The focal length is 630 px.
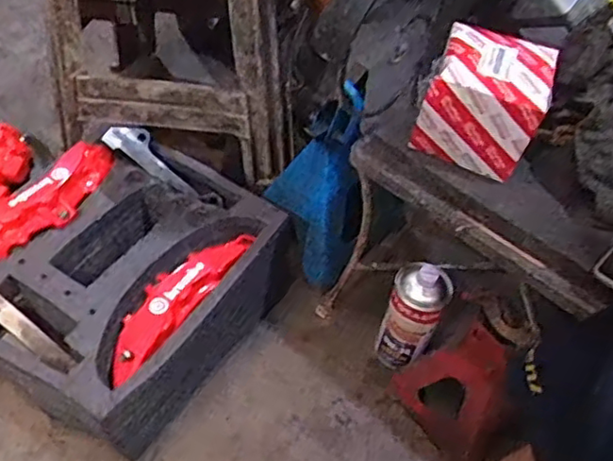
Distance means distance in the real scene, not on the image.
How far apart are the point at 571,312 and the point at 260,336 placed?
1.659ft

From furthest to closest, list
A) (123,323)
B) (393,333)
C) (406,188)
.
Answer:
1. (393,333)
2. (123,323)
3. (406,188)

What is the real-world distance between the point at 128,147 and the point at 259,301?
337 millimetres

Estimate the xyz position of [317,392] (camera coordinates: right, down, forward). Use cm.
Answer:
(1.7, 26.0, 102.1)

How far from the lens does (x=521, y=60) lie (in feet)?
2.416

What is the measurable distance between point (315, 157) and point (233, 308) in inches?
11.02

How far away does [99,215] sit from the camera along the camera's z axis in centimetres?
101.7

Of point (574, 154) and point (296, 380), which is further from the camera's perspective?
point (296, 380)

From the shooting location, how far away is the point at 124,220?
1.013 m

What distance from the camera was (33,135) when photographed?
51.46 inches

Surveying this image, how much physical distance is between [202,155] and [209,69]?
286 mm

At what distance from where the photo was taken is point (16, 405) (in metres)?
0.956

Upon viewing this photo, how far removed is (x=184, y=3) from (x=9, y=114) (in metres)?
0.444

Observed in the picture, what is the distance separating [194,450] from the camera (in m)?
0.924

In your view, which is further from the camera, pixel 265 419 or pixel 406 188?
pixel 265 419

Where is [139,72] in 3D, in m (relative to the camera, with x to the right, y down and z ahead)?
(-0.395, -0.373, 1.498)

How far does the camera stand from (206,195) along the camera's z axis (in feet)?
3.459

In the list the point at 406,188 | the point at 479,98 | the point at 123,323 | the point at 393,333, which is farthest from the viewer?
the point at 393,333

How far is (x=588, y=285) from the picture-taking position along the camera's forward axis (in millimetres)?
705

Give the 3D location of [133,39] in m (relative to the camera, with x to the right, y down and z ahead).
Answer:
(-0.389, -0.429, 1.426)

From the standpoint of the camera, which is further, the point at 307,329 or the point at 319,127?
the point at 307,329

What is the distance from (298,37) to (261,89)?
122 millimetres

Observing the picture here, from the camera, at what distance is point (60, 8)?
1.005m
